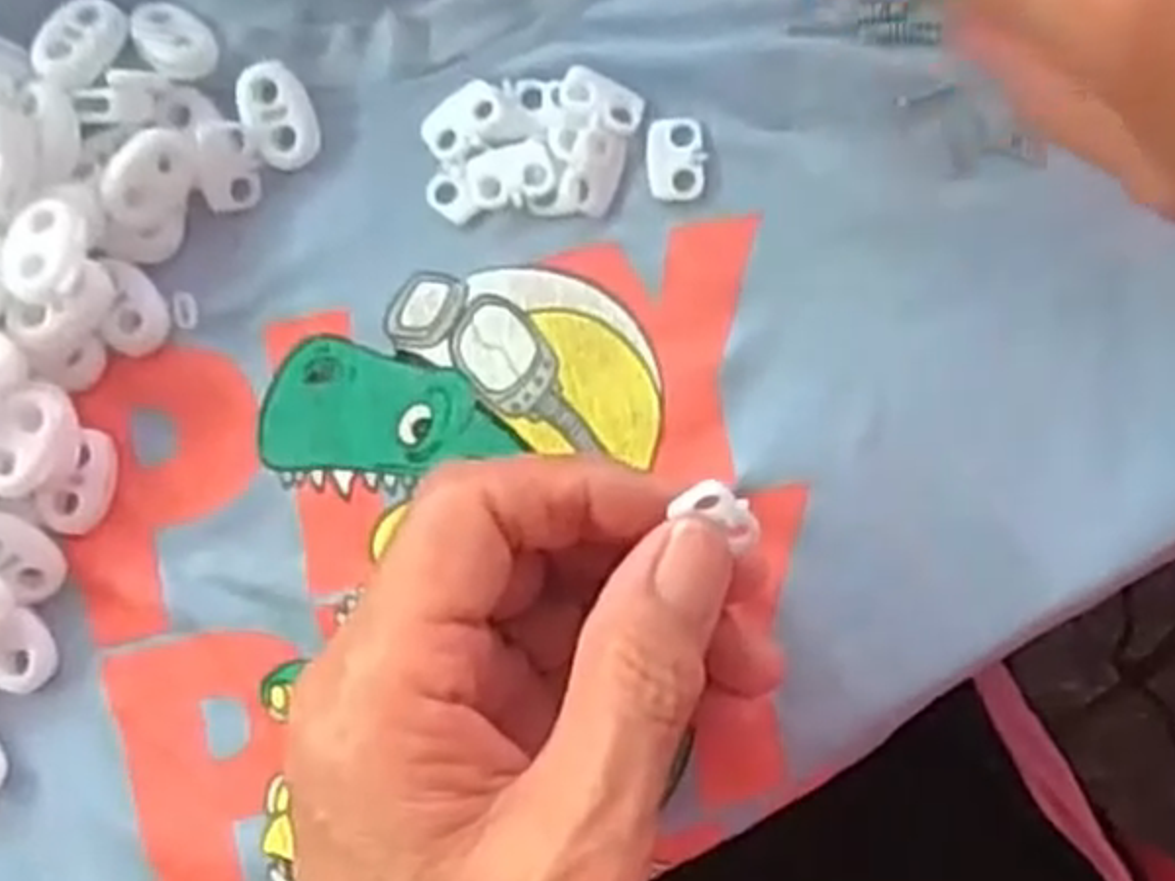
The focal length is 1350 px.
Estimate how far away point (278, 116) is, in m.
0.29
